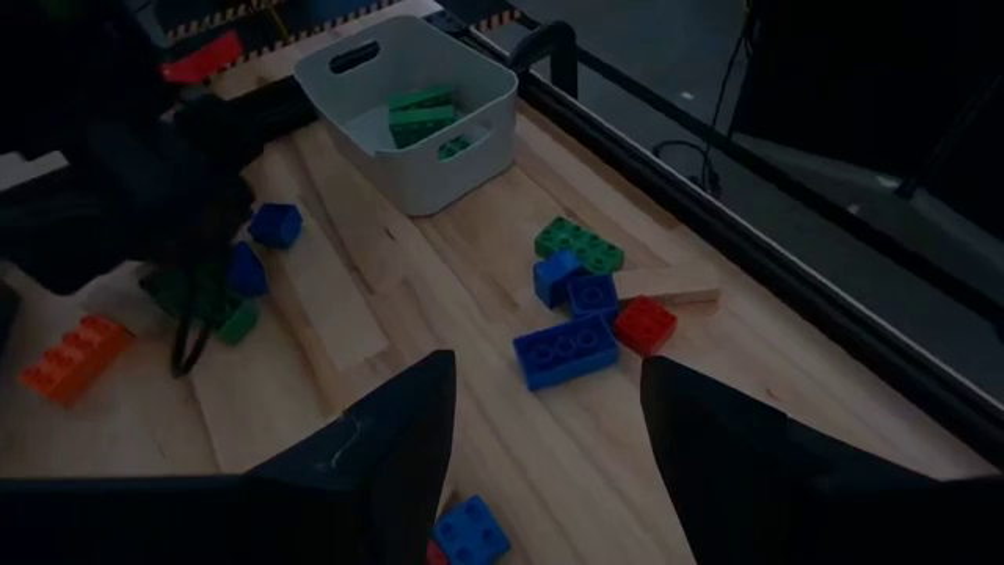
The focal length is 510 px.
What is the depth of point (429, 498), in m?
0.084
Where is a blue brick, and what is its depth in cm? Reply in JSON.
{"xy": [570, 350], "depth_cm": 33.7}
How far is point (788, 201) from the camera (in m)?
1.558
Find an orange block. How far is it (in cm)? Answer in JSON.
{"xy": [79, 360], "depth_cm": 37.1}
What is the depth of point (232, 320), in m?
0.383
